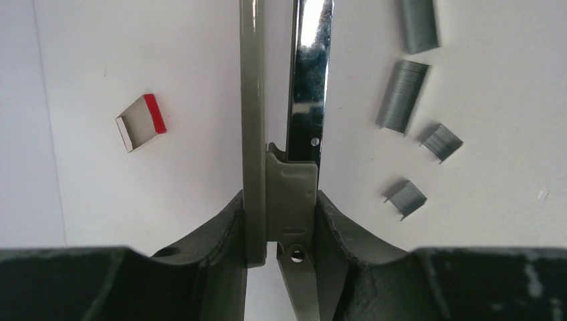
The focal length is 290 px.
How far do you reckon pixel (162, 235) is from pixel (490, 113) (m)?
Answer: ~0.317 metres.
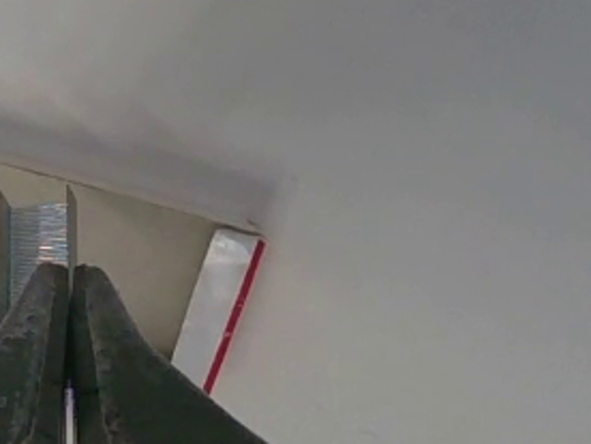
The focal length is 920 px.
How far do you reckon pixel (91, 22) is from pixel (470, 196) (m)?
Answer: ~0.082 metres.
